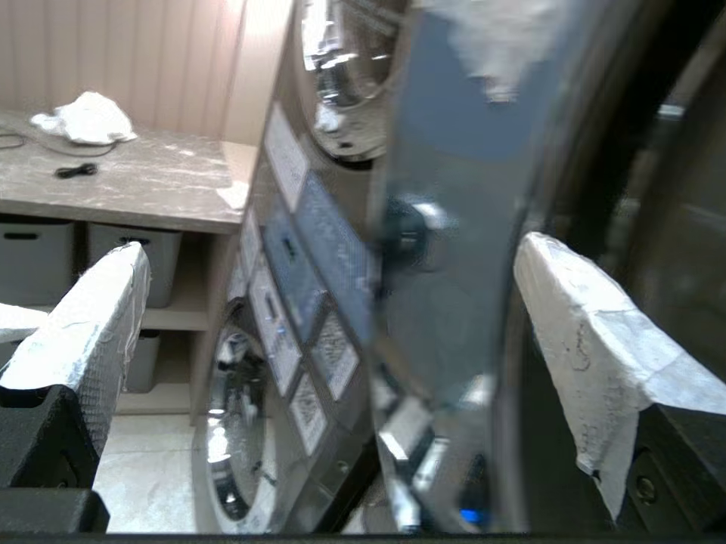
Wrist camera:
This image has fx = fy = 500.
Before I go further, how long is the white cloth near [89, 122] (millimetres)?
270 millimetres
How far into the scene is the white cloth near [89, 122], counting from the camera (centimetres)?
140.0 centimetres
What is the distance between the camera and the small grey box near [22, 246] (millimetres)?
1253 millimetres
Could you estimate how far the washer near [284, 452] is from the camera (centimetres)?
82.7 centimetres
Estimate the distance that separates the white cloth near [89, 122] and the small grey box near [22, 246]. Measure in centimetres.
40.6 centimetres
